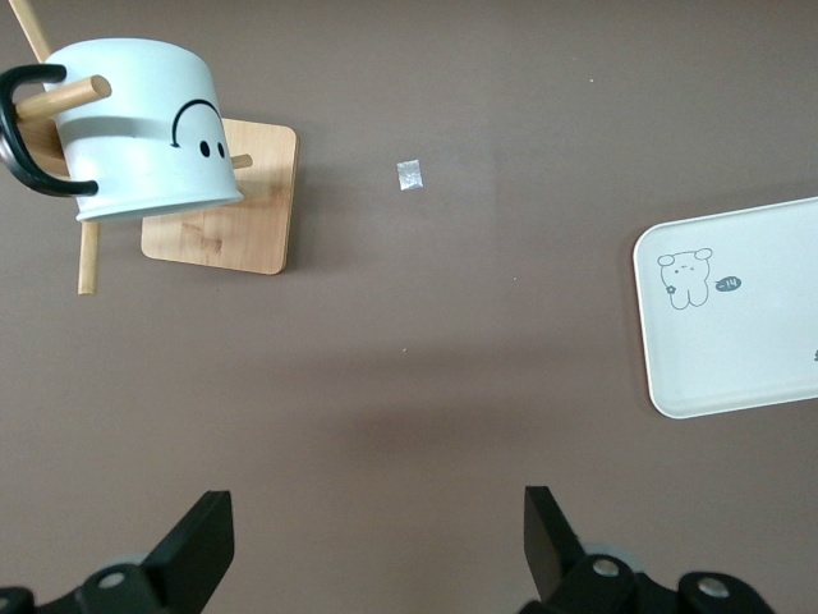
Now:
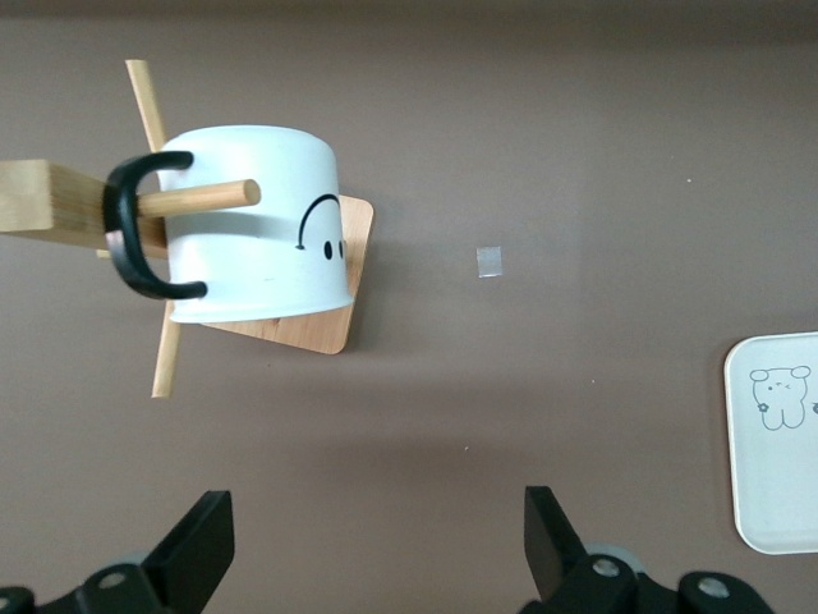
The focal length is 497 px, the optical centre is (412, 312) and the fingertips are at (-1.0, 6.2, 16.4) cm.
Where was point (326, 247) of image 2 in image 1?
[202, 146]
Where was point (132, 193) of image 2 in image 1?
[8, 100]
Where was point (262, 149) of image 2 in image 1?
[126, 58]
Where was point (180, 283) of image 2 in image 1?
[74, 181]
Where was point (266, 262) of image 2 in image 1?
[144, 159]
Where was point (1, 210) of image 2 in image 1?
out of view
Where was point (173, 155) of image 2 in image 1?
[45, 67]
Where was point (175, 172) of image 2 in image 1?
[54, 84]
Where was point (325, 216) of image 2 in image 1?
[198, 119]
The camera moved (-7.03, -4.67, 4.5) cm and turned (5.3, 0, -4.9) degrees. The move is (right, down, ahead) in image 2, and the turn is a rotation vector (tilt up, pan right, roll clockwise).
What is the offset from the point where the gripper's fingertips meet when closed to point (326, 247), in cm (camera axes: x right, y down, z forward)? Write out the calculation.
Same point in image 1: (202, 146)
Lens distortion: small
With the camera's turn undone = (202, 146) rotated by (-5.3, 0, 4.9) degrees = (220, 179)
Shift in x = 220 - 326 = -106 px
Pixels from centre = 220 - 412 = -192 px
Depth = (focal length * move right - pixels from centre * move ahead) / shift = (497 * (-7.03) - (-192) * 4.5) / (-106) = (-3493.91 - (-864)) / (-106) = -2629.91 / (-106) = 24.8 cm
Right of the camera = (x - centre x) * depth / focal length = (326 - 412) * 24.8 / 497 = -4.3 cm
Down from the camera = (y - centre y) * depth / focal length = (247 - 312) * 24.8 / 497 = -3.2 cm
Offset = (right, down, depth) - fingertips = (-4.3, -3.2, 24.8) - (-1.0, 6.2, 16.4) = (-3.3, -9.4, 8.4) cm
Between the fingers? no
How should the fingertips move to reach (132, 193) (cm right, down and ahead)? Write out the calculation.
Same point in image 1: (8, 100)
Lens distortion: small
With the camera's turn undone = (8, 100) rotated by (-5.3, 0, 4.9) degrees = (40, 120)
Shift in x = 40 - 132 = -92 px
Pixels from centre = 40 - 412 = -372 px
Depth = (focal length * move right - pixels from centre * move ahead) / shift = (497 * (-7.03) - (-372) * 4.5) / (-92) = (-3493.91 - (-1674)) / (-92) = -1819.91 / (-92) = 19.8 cm
Right of the camera ~ -11.3 cm
Down from the camera ~ -4.8 cm
Offset = (right, down, depth) - fingertips = (-11.3, -4.8, 19.8) - (-1.0, 6.2, 16.4) = (-10.3, -11.0, 3.4) cm
Between the fingers? no
